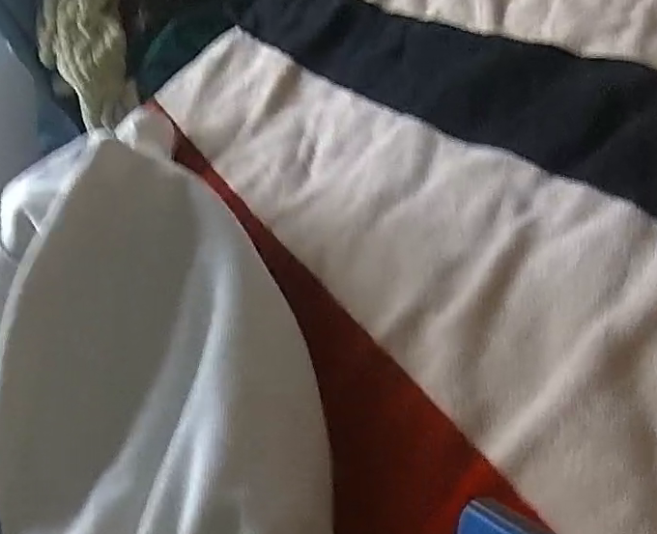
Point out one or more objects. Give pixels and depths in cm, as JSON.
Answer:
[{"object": "blanket", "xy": [607, 269], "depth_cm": 27.0}]

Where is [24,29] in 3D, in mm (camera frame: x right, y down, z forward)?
(-718, -596, 1573)

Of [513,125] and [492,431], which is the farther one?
[513,125]

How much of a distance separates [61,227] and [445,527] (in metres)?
0.29

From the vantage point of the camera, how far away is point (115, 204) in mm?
411

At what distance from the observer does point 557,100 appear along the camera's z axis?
1.209ft

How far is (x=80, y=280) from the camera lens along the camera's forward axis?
386 millimetres

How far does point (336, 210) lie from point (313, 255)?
0.116 feet

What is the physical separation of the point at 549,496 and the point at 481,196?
17.1cm

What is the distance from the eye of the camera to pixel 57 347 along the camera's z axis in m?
0.37

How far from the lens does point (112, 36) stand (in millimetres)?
1369

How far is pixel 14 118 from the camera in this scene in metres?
1.71

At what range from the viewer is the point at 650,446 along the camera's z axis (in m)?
0.21

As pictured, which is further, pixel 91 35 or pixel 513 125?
pixel 91 35

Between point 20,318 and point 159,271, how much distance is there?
0.09 meters

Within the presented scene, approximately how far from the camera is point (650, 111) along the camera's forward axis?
316 millimetres

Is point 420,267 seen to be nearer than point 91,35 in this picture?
Yes

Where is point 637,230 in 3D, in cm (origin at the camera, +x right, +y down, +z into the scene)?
(12.6, -1.7, 27.4)
